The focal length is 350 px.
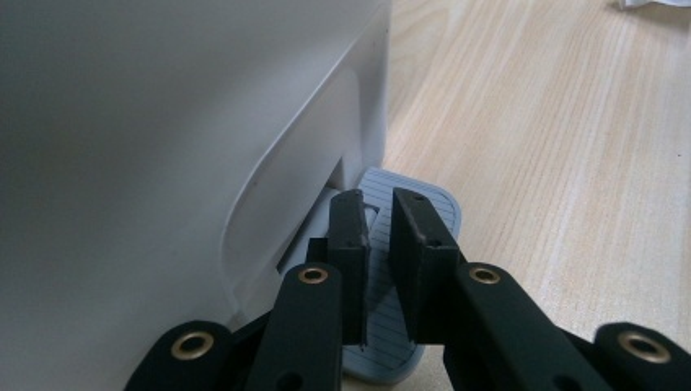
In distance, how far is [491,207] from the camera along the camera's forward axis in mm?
131

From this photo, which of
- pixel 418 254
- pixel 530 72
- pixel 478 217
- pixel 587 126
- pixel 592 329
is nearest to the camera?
pixel 418 254

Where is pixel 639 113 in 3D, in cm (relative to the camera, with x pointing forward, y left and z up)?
(15.2, -12.8, 3.5)

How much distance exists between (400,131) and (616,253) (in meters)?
0.093

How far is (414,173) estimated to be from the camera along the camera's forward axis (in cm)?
14.5

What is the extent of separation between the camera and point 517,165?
0.142 meters

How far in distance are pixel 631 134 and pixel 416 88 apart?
0.093 metres

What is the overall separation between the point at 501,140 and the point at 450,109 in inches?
1.12

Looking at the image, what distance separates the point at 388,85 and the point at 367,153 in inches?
3.03

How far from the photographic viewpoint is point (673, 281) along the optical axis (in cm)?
10.8

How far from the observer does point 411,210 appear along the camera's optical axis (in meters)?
0.084

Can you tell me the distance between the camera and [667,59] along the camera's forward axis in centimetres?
17.0

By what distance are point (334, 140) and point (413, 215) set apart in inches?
1.08

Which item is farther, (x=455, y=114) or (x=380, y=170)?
(x=455, y=114)

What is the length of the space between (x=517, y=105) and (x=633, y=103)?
0.049m

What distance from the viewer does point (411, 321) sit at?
0.245 ft

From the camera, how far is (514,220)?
0.127 m

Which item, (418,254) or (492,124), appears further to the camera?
(492,124)

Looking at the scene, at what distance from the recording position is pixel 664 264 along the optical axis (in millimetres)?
111

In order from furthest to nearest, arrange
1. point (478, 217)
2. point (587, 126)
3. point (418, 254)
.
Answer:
1. point (587, 126)
2. point (478, 217)
3. point (418, 254)

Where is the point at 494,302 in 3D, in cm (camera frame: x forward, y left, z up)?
(5.6, -2.4, -1.7)

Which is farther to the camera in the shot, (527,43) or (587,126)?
(527,43)

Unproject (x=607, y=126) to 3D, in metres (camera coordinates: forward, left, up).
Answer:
(0.149, -0.112, 0.029)
